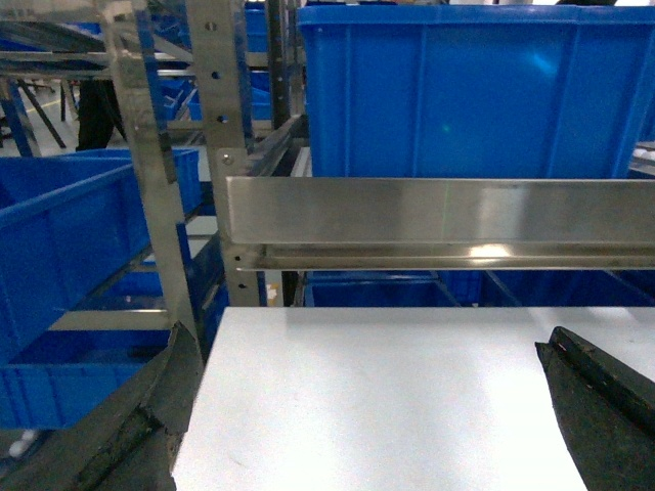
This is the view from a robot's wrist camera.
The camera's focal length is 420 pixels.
please estimate depth for pixel (561,144)
A) 1260 millimetres
B) 413 millimetres
C) 721 millimetres
B
Along the viewing direction, how far away is pixel (538,164)?
A) 3596 millimetres
B) 1760 millimetres
C) 861 millimetres
D) 422 millimetres
D
Judge whether pixel (235,336) lies more than 300 millimetres away from the camera.
A) No
B) Yes
B
Please tell me the depth of pixel (635,322) as seen from the camera.
A) 283 millimetres
B) 928 millimetres
C) 1682 millimetres
D) 512 millimetres
D
